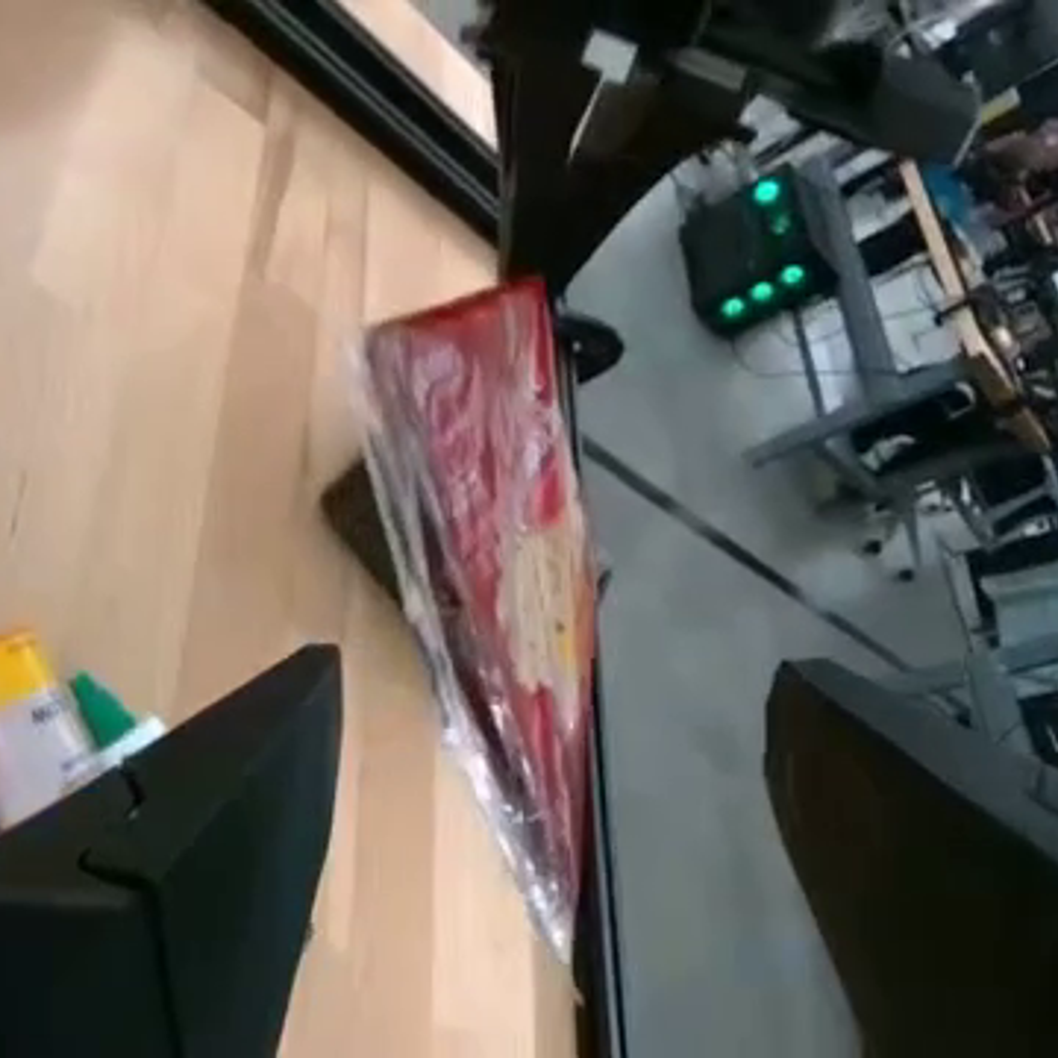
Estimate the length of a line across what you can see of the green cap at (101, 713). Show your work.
Physical span: about 2.5 cm
Edges: (72, 679), (119, 735)
Span in the image = sqrt((119 - 72)^2 + (735 - 679)^2) = 73 px
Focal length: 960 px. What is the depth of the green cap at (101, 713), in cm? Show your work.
Depth = focal length * physical span / span in the image = 960 * 2.5 / 73 = 32.9 cm
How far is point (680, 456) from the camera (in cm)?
292.5
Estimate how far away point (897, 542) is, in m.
4.079
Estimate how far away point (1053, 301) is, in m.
3.262
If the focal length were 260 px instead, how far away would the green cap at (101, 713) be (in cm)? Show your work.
Depth = focal length * physical span / span in the image = 260 * 2.5 / 73 = 8.9 cm
